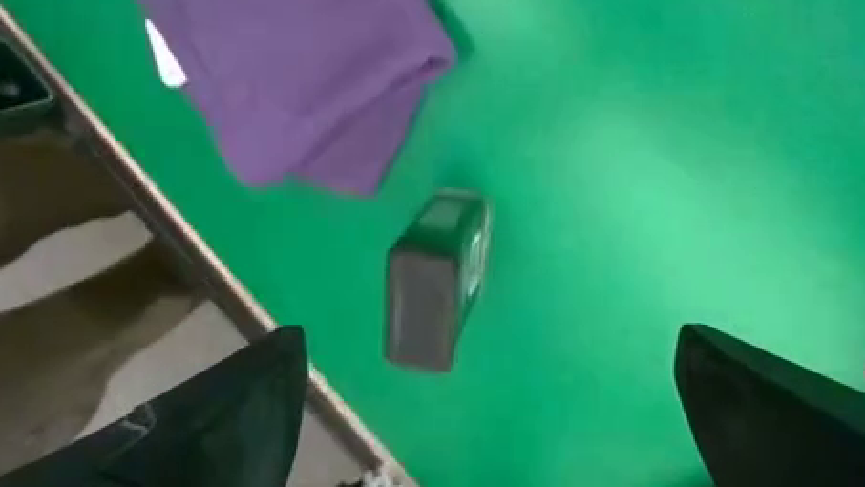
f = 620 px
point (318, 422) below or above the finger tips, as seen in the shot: below
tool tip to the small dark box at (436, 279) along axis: 0.13m
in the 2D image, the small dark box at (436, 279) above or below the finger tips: above
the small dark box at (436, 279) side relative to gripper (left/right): left
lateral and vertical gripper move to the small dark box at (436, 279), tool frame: left: 0.02m, then down: 0.04m
